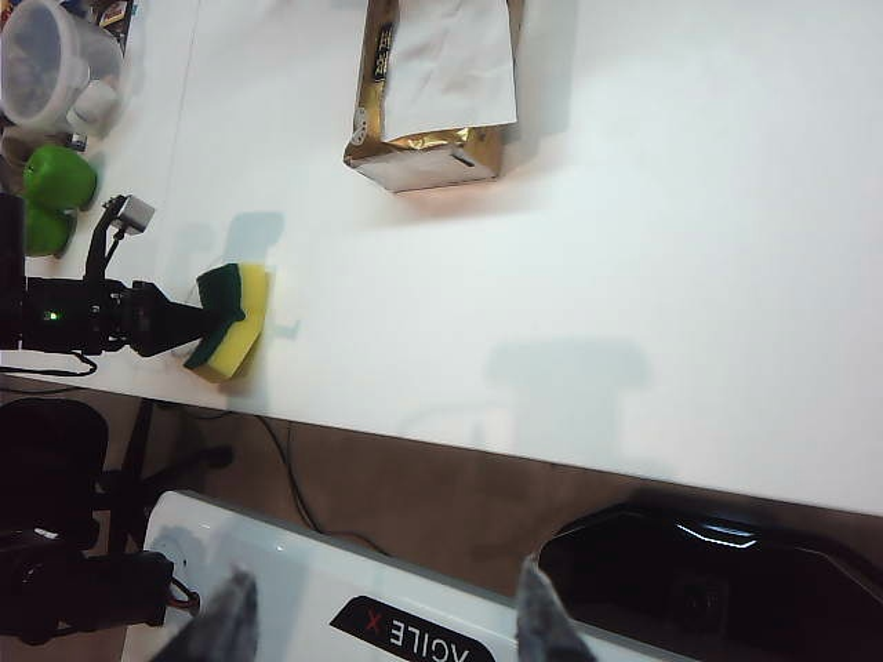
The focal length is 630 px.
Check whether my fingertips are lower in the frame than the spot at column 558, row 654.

No.

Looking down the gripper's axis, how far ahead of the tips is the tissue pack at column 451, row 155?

12.7in.

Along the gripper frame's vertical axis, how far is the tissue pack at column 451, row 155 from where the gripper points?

1.1in down.

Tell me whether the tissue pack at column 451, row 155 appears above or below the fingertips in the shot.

Above.

